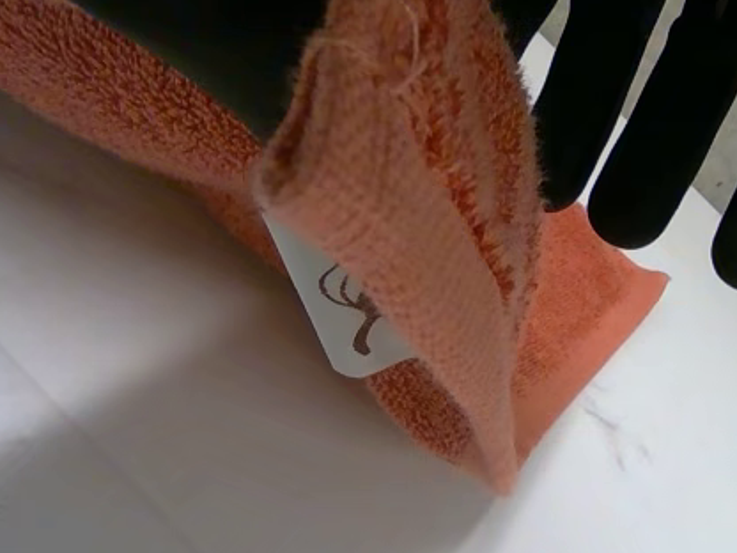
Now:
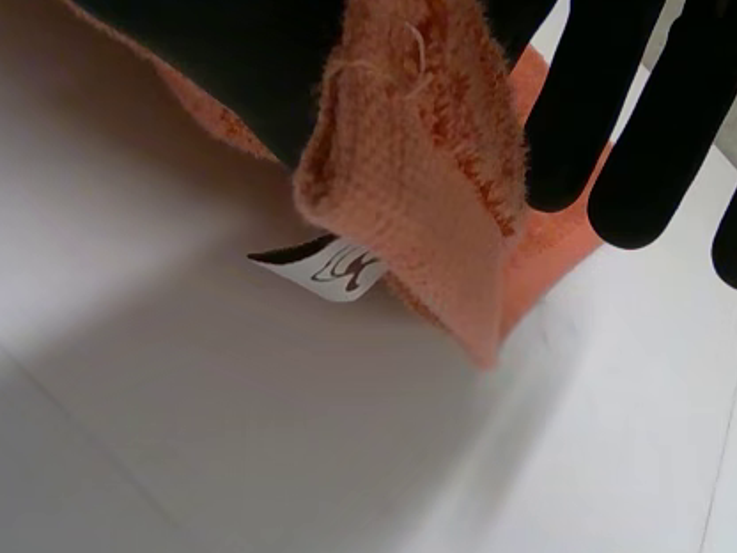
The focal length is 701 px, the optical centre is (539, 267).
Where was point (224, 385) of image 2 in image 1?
[356, 545]
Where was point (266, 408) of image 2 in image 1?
out of view
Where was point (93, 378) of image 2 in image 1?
[248, 551]
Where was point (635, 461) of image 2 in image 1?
out of view
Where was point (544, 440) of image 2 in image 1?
out of view
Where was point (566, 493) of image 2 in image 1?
out of view
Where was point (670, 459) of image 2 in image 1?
out of view
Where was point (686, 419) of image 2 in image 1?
out of view
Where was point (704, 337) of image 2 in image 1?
out of view
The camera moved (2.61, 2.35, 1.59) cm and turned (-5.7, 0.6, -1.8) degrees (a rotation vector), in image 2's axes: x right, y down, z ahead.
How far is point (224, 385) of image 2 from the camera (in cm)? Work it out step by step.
Match in image 1: (356, 545)
Lens distortion: small
Without the rotation = (356, 545) rotated by (5.7, -0.6, 1.8) degrees = (347, 462)
Shift in x = 347 - 224 = 123 px
Pixels from centre = 347 - 539 = -192 px
Depth = (focal length · move right - pixels from centre · move ahead) / shift = (701 · 2.61 - (-192) · 1.59) / 123 = (1829.61 - (-305.28)) / 123 = 2134.89 / 123 = 17.4 cm
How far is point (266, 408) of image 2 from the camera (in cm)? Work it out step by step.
Match in image 1: out of view, so can't triangulate
Estimated depth ≈ 17.6 cm
